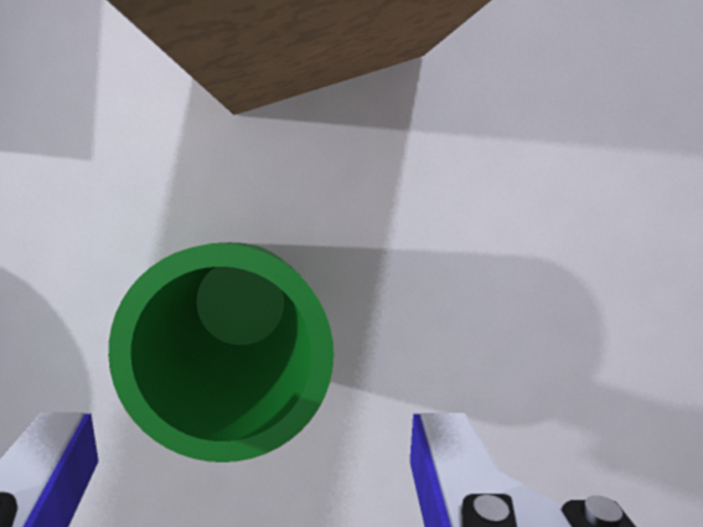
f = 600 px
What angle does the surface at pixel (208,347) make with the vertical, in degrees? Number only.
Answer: 8
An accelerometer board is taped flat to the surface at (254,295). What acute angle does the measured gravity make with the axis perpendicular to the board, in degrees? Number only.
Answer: 0
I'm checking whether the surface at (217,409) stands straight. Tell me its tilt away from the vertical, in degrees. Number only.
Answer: 7
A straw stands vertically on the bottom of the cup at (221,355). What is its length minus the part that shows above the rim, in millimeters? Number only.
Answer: 51
